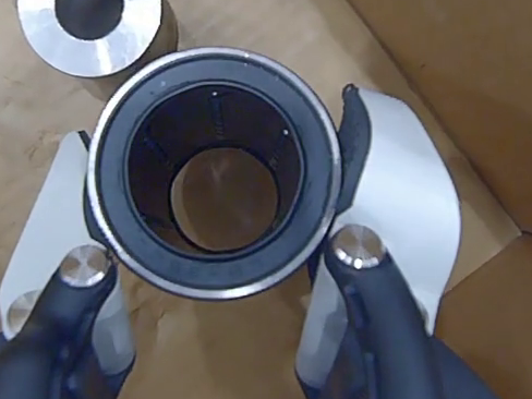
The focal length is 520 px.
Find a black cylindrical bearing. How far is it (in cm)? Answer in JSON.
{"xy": [192, 101], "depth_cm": 10.7}
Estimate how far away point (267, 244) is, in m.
0.096
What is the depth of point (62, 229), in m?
0.098
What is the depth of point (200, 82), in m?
0.102
